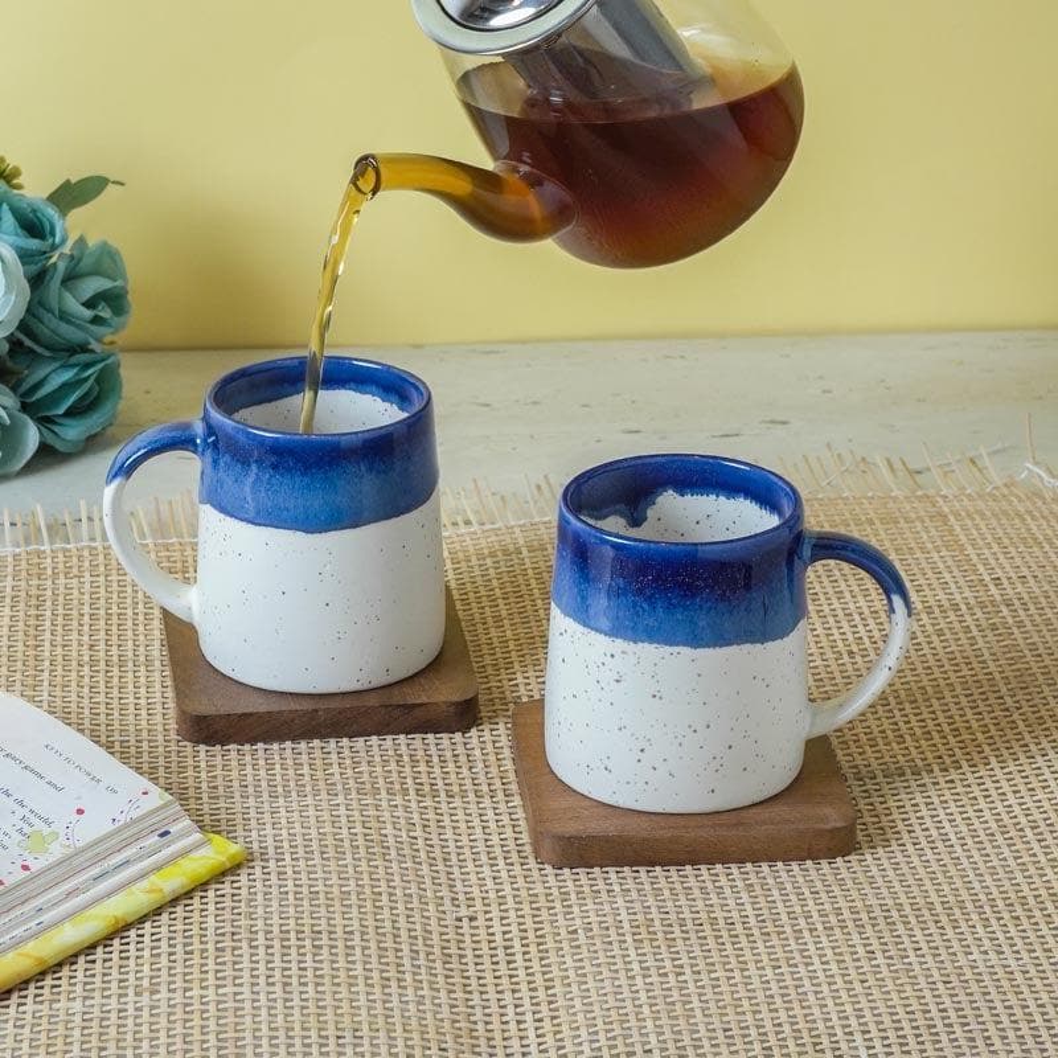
The real-world distance between the ceramic mug at x=691, y=635 and the square wooden coaster at x=680, y=835 is approximately 0.070 meters.
The real-world distance between the mug rim at x=687, y=545 and pixel x=507, y=523 is approximately 0.282 meters.
The real-world distance between pixel x=509, y=430 and pixel x=66, y=463 is approximately 0.211 meters.
Judging by eye, pixel x=509, y=430 is 1.246 meters from the camera.
